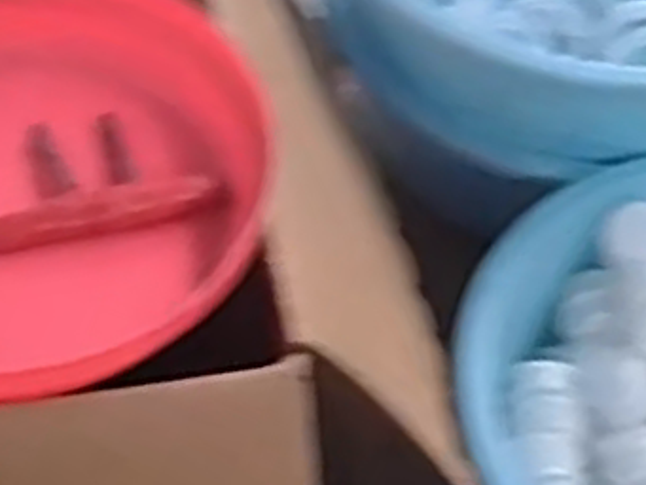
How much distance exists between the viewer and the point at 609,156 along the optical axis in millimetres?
762

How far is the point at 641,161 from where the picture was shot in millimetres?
761

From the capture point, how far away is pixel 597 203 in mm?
740

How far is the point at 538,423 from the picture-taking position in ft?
2.29

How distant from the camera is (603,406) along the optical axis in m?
0.71

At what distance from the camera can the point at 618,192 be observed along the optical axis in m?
0.75

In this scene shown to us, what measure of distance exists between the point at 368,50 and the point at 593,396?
0.26 meters

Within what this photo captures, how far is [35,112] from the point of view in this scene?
0.58 m

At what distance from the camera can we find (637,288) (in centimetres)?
72.2

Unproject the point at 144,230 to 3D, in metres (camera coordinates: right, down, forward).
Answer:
(-0.077, -0.005, 0.540)

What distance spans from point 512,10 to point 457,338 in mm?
290

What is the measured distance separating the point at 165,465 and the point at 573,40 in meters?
0.48

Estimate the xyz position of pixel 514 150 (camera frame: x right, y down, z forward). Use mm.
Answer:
(111, -55, 766)

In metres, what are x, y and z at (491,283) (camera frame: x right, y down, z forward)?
(0.089, 0.021, 0.698)

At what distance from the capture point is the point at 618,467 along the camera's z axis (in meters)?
0.71
